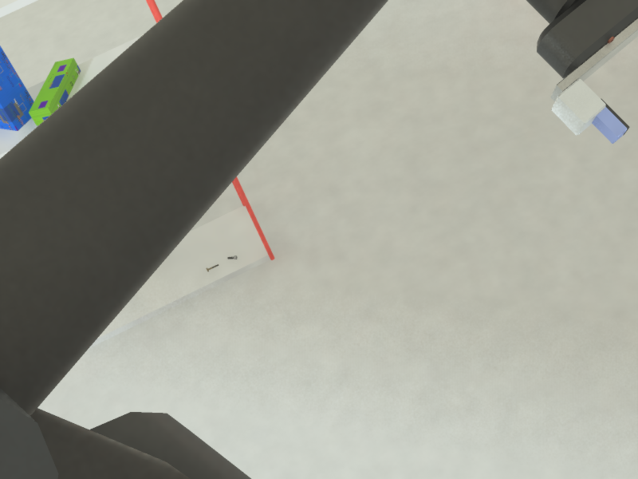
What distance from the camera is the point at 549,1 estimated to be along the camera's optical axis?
613mm

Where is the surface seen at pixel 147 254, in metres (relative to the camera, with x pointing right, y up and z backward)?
(-0.066, -0.006, -0.379)

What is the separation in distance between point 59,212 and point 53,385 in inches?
2.47

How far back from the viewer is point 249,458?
6.344ft

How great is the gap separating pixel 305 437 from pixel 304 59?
1541 millimetres

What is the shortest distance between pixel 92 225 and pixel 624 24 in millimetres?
389

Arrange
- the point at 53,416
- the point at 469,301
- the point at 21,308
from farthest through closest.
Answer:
the point at 469,301 > the point at 53,416 > the point at 21,308

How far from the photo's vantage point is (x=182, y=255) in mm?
2442

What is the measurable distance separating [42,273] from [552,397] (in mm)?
1601

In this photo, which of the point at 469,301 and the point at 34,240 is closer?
the point at 34,240

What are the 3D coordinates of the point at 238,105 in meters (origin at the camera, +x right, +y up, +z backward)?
(-0.035, 0.057, -0.421)

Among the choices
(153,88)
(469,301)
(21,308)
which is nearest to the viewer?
(21,308)

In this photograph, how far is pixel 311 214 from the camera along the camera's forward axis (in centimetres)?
242.9

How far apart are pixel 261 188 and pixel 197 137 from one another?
217.6cm

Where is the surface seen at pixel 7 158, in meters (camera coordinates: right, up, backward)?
(-0.117, 0.030, -0.369)

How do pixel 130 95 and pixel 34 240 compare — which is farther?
pixel 130 95

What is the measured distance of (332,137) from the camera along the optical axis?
2.64 meters

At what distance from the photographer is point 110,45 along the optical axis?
3.46 metres

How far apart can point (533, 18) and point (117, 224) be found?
2.56 metres

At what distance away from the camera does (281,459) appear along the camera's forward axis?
1908 mm

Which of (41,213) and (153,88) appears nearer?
(41,213)

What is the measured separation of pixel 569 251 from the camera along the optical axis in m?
2.08

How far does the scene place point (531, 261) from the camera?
82.16 inches
